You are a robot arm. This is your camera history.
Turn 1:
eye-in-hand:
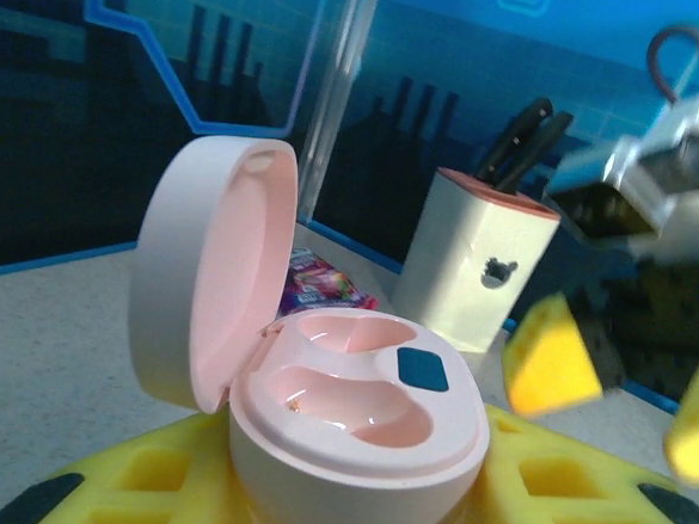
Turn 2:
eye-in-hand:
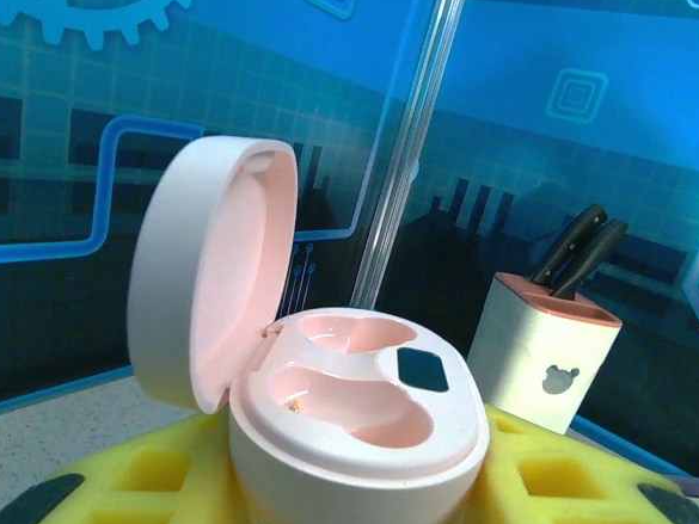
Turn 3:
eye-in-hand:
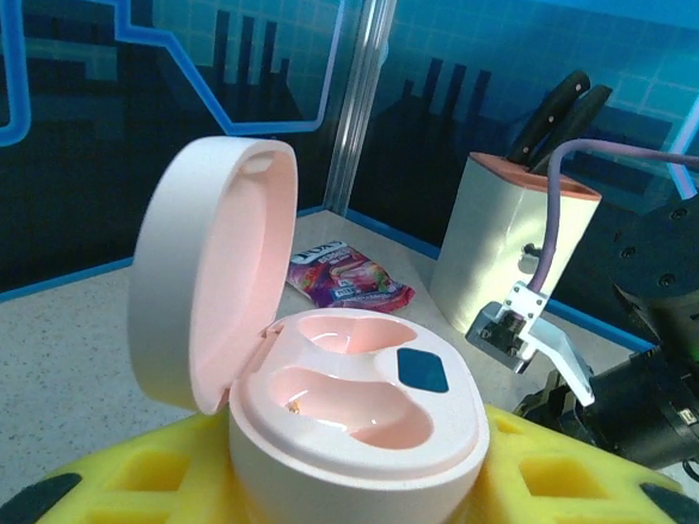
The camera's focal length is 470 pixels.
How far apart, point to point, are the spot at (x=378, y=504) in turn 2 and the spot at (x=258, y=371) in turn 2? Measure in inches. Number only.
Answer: 1.1
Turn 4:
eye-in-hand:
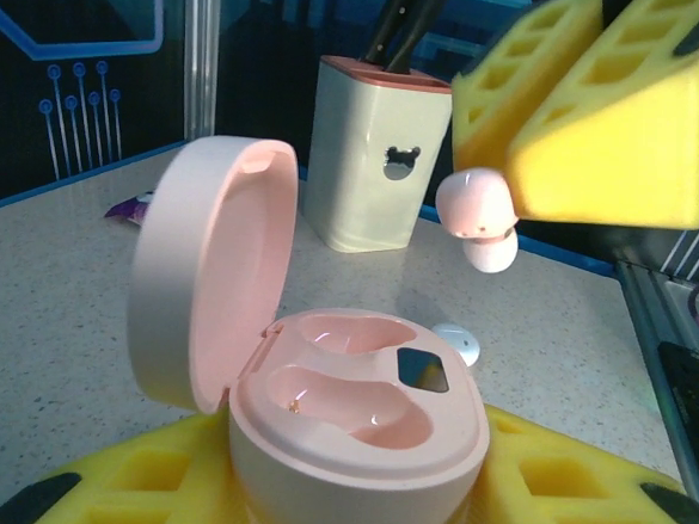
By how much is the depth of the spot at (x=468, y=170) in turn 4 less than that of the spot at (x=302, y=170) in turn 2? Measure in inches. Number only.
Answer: 24.3
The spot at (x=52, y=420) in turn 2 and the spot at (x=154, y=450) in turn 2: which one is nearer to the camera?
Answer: spot at (x=154, y=450) in turn 2
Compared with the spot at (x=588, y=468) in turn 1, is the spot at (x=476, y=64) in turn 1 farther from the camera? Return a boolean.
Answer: true
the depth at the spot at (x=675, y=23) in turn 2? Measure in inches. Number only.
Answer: 25.2
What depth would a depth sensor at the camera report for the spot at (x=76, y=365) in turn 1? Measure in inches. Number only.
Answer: 14.9
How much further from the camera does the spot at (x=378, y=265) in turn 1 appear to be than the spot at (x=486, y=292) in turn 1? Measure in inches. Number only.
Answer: 9.0
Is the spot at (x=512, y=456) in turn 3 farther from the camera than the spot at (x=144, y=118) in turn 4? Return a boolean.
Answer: false
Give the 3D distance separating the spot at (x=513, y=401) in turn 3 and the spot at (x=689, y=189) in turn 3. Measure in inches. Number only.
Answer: 15.8
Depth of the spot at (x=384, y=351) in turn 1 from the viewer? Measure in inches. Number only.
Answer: 3.3
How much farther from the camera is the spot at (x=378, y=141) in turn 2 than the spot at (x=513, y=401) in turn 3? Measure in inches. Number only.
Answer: 13.7
